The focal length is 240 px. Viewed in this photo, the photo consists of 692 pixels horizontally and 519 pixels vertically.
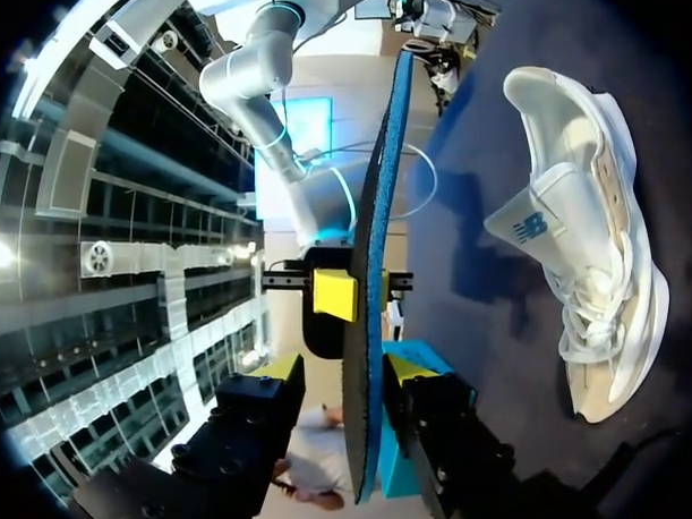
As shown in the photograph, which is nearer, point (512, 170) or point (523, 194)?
point (523, 194)

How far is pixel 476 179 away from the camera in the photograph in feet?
1.312

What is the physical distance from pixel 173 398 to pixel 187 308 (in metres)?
2.012

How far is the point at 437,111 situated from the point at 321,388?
3.246 m

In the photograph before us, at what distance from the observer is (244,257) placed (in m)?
6.433

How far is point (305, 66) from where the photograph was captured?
81.48 inches

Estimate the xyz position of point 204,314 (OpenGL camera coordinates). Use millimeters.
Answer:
(-3363, -1293, -4879)

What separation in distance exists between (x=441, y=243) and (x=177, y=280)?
4.915 metres

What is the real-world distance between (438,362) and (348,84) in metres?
2.651

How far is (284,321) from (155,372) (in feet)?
10.199

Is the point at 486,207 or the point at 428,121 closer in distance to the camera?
the point at 486,207

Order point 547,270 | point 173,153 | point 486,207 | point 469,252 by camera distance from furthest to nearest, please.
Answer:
point 173,153, point 469,252, point 486,207, point 547,270

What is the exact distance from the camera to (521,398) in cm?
21.8

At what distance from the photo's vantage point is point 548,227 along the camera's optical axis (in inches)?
3.36

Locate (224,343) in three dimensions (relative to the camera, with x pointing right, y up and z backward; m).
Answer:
(-3.152, -2.186, -5.393)

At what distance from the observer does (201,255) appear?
4.695 meters

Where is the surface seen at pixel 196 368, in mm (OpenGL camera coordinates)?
(-3426, -2491, -4293)

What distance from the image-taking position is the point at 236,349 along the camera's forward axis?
5.816m

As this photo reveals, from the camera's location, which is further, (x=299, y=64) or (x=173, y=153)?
(x=173, y=153)

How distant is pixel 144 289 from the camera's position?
124.06 inches

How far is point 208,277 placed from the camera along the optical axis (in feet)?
16.712

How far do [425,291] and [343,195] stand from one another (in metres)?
0.491

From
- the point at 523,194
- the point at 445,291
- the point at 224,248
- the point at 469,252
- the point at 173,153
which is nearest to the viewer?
the point at 523,194
